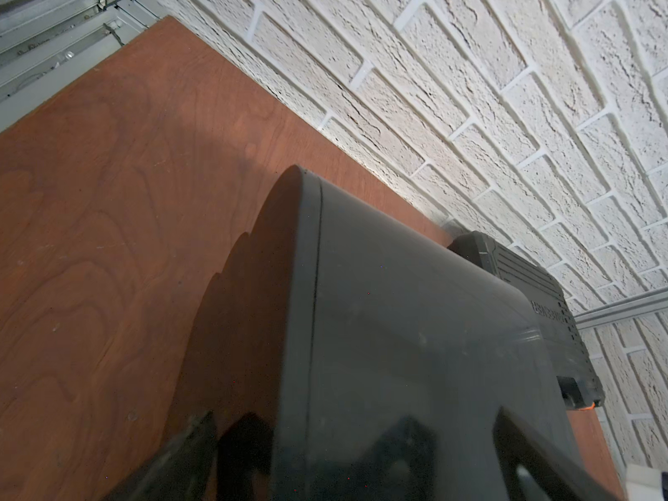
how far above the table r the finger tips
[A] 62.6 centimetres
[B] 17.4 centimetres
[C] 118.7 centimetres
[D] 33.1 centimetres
[B]
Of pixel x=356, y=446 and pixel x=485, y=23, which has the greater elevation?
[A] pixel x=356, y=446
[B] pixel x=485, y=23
[B]
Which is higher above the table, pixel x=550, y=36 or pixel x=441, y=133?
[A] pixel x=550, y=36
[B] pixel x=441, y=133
[A]
